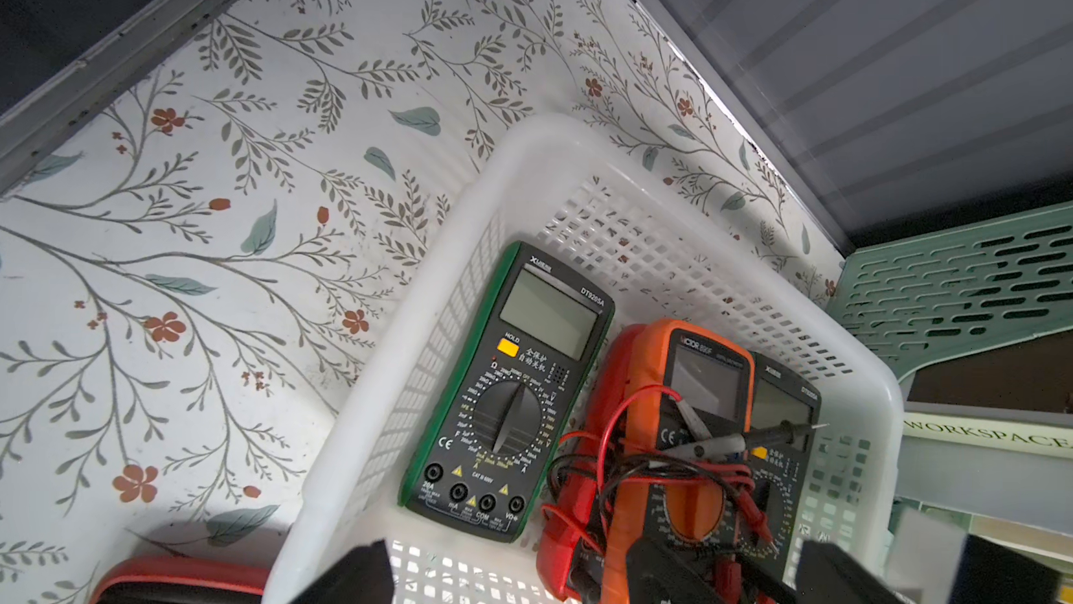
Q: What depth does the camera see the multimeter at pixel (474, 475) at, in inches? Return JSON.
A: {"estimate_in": 10.4}
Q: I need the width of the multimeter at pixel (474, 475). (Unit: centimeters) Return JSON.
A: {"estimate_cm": 7.8}
